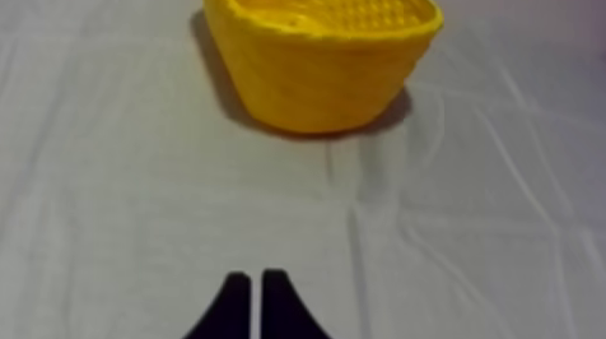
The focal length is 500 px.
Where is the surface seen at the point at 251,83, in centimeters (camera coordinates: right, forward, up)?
(-3.8, 36.4, 6.4)

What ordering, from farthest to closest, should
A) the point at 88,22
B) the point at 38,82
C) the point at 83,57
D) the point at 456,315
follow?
the point at 88,22 → the point at 83,57 → the point at 38,82 → the point at 456,315

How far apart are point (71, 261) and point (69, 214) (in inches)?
1.44

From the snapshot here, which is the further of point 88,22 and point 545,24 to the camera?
point 545,24

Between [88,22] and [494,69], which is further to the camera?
[494,69]

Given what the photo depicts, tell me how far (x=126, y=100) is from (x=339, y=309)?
9.26 inches

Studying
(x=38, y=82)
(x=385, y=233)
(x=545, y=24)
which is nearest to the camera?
(x=385, y=233)

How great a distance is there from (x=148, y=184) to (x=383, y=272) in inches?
6.72

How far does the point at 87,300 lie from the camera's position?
0.848 feet

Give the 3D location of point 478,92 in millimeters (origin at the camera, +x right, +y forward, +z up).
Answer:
(192, 515, 85)

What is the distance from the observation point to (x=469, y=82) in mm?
525

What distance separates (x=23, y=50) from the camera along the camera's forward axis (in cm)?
40.3

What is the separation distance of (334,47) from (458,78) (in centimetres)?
25.7

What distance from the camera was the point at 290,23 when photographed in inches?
20.19

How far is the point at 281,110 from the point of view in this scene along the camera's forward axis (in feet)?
1.218

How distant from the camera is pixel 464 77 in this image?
0.531 meters

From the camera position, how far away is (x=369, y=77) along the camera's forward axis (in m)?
0.353

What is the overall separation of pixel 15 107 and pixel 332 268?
0.279 m

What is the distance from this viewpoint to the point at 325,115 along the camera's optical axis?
1.232ft

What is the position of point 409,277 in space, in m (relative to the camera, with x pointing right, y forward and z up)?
(0.072, 0.324, -0.072)

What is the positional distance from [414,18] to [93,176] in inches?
11.46

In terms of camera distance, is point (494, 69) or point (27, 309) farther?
point (494, 69)

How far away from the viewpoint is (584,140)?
1.681ft
